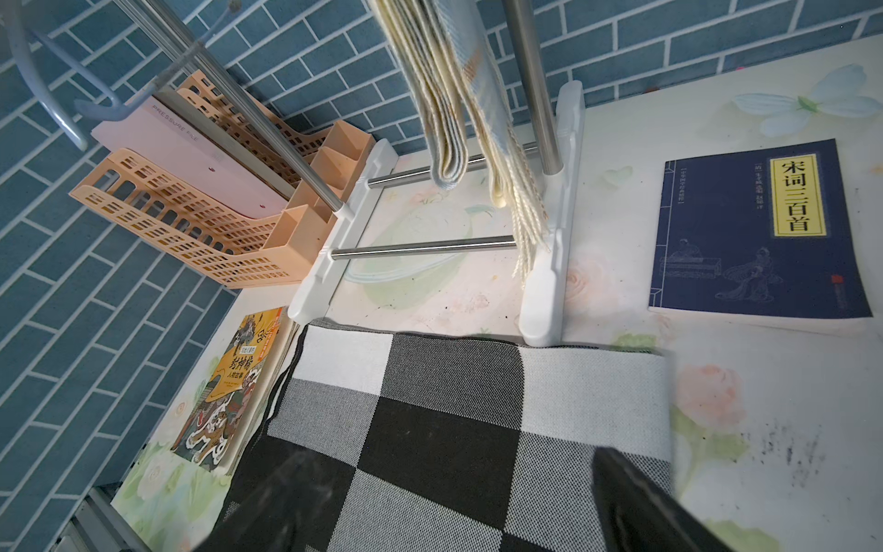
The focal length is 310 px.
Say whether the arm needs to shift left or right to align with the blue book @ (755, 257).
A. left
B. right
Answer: B. right
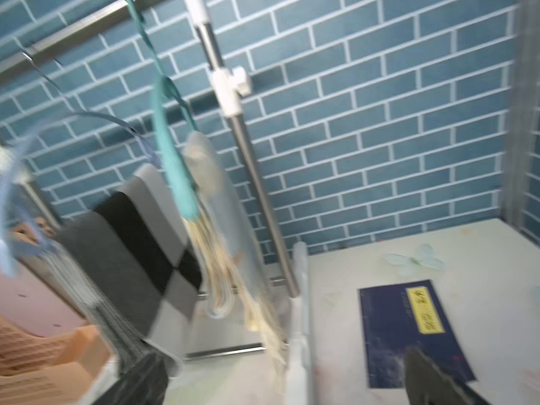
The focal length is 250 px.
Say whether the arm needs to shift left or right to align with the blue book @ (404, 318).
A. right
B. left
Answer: A. right
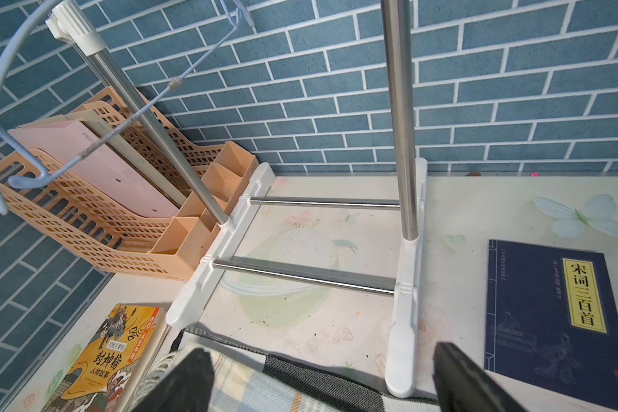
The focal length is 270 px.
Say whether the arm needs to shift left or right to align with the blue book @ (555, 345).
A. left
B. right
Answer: B. right
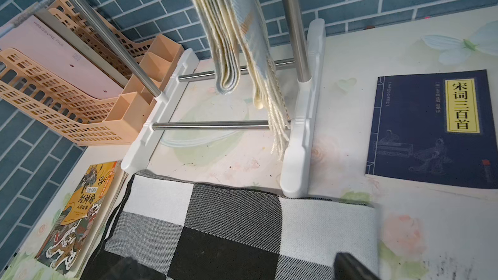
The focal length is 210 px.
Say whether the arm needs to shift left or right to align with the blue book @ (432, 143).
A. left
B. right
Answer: B. right
